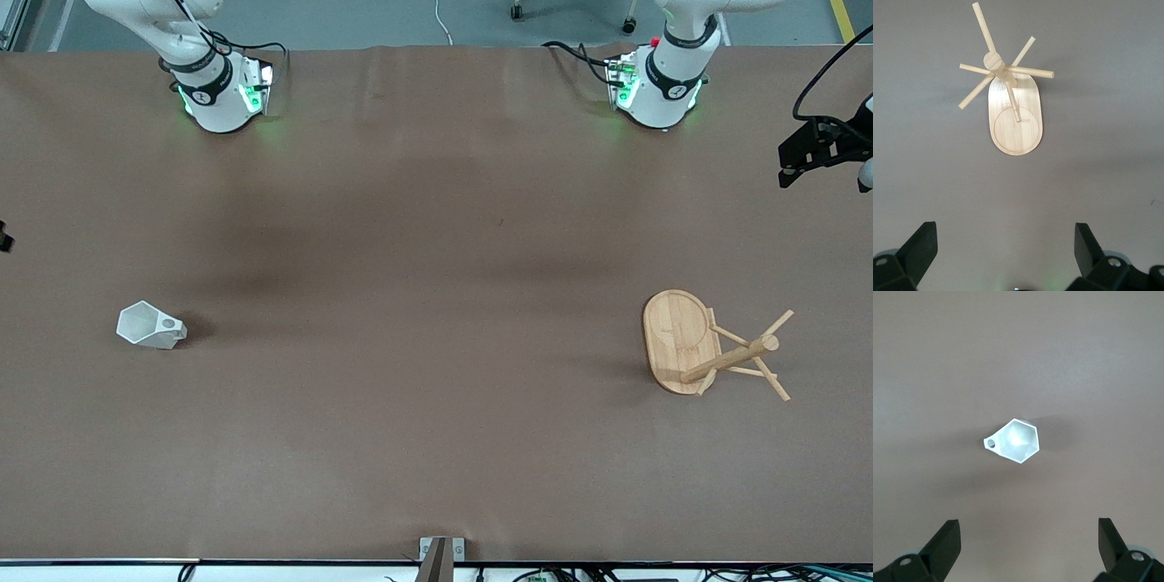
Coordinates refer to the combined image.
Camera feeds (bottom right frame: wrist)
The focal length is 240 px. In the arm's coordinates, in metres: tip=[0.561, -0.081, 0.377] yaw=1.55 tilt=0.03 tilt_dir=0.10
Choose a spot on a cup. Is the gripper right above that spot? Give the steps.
Cup: pixel (1012, 441)
Where the gripper would land: (1037, 441)
Offset right in the picture ≈ -0.056 m
Offset up in the picture ≈ -0.002 m
Picture right, in the arm's axes = (cos(yaw), sin(yaw)) = (cos(1.55), sin(1.55)) = (0.021, 1.000)
Picture up, in the arm's axes = (-sin(yaw), cos(yaw)) = (-1.000, 0.021)
Move = offset right · picture right + offset up · picture up = -0.056 · (0.021, 1.000) + (-0.002) · (-1.000, 0.021) = (0.001, -0.056) m
Target = tip + move = (0.561, -0.081) + (0.001, -0.056) = (0.562, -0.137) m
Length of the move = √(0.001² + (-0.056)²) = 0.056 m
Lined up (within 0.02 m)? 0.056 ≥ 0.02, so no
